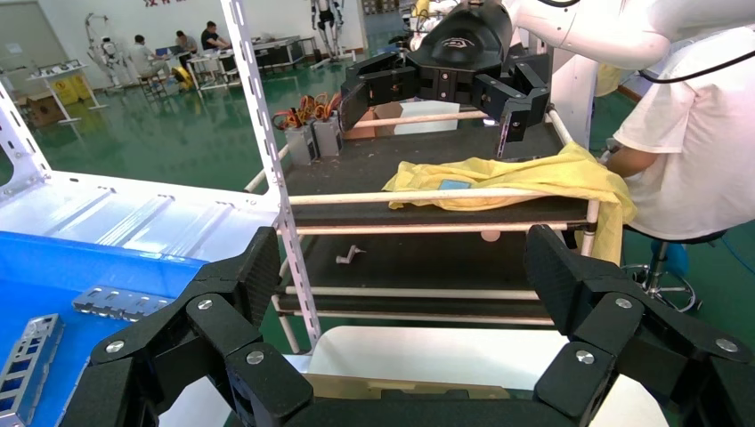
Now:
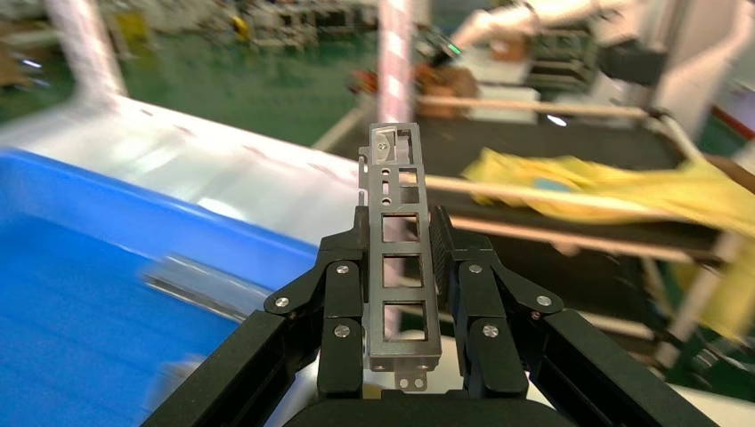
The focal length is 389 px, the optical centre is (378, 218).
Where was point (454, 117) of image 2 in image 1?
[379, 137]
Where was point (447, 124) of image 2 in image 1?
[370, 143]
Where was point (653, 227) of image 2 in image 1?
[539, 206]
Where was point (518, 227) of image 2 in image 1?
[429, 224]
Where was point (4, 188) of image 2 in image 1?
out of view
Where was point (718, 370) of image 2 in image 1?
hidden
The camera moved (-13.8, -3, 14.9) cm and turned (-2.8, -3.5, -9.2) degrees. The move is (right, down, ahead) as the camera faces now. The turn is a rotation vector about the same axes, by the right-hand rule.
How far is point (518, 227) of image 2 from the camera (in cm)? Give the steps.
In image 1: (429, 224)
Lens distortion: small
Corrected for the turn = (429, 224) rotated by (2.8, 3.5, 9.2) degrees = (453, 215)
Shift in x = 453 − 518 = -65 px
Pixels from centre = 453 − 378 = 75 px
Depth = (focal length × move right − pixels from centre × move ahead) / shift = (389 × (-13.8) − 75 × 14.9) / (-65) = (-5368.2 − 1117.5) / (-65) = -6485.7 / (-65) = 99.8 cm
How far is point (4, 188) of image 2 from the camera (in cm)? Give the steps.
In image 1: out of view, so can't triangulate
Estimated depth ≈ 36.0 cm
